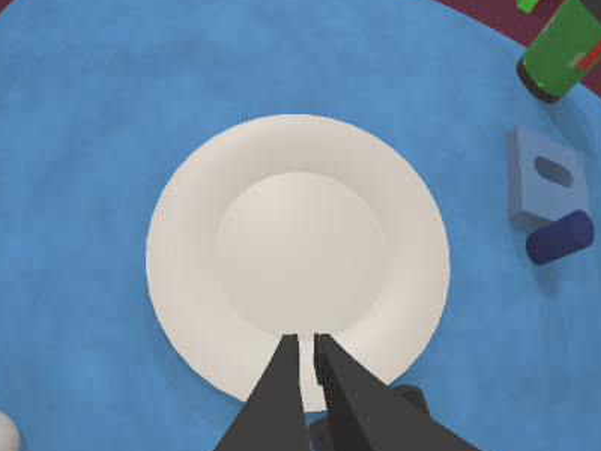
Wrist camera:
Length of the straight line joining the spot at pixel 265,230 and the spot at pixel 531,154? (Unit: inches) 9.7in
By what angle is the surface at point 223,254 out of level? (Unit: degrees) 0°
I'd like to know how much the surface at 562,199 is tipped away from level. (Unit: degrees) 0°
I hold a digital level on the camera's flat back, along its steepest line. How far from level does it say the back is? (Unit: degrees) 20°
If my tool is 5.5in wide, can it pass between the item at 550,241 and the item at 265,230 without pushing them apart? No
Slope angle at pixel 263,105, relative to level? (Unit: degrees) 0°
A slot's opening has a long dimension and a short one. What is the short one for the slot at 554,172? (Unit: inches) 0.9in
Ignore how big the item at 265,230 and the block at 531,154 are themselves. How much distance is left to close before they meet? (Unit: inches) 3.0in
